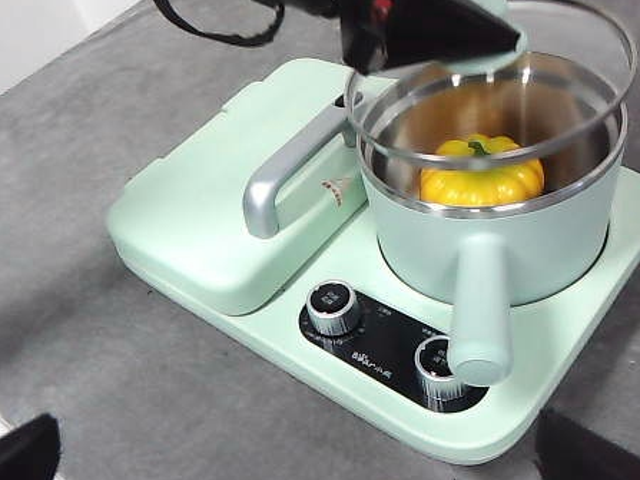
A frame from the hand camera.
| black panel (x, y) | (377, 354) |
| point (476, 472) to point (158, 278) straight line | 0.265 m |
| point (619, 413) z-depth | 0.404 m |
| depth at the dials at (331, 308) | 0.411 m |
